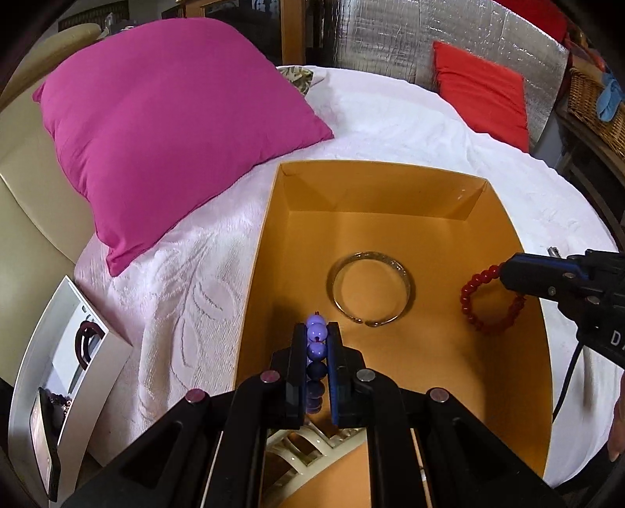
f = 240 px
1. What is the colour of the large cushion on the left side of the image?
The large cushion is magenta pink.
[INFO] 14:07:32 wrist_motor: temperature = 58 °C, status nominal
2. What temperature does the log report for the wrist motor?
58 °C
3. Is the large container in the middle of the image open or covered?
The large container is open at the top.
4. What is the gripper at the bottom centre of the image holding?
A purple and dark blue beaded bracelet
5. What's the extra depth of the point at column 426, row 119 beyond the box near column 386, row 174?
approx. 20.3 cm
